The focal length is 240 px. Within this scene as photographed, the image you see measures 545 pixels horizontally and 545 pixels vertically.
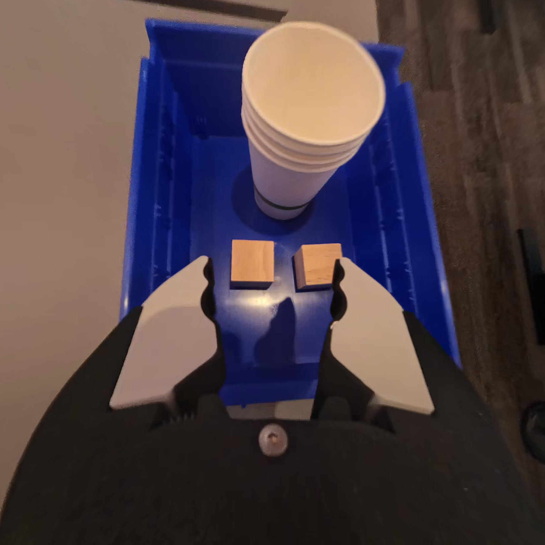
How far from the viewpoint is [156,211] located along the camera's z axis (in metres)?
0.180

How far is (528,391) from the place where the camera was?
1043mm

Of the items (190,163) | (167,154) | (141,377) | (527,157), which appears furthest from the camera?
(527,157)

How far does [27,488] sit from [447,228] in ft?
4.806

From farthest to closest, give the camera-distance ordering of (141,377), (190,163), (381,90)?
(190,163) > (381,90) > (141,377)

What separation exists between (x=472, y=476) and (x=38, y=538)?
0.260ft

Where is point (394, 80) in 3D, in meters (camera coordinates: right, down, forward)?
(0.109, -0.172, 0.214)

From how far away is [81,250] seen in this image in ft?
0.797

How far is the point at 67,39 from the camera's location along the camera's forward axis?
0.288 m

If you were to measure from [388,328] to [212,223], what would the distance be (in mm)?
221

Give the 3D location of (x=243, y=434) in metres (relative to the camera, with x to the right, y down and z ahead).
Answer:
(-0.006, 0.034, 0.049)

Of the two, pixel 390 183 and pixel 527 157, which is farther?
pixel 527 157

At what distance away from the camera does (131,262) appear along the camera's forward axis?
0.148 meters

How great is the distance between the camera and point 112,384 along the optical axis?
0.063m

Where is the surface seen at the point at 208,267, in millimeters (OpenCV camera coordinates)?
(-31, -2, 116)

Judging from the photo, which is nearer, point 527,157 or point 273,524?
point 273,524

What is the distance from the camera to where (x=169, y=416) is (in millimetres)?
62

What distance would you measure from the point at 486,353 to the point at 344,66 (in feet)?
4.513

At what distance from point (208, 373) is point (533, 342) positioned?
5.339 feet

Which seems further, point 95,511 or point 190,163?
point 190,163

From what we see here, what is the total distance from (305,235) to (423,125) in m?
1.461

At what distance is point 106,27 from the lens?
0.298m

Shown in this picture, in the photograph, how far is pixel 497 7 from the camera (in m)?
1.518
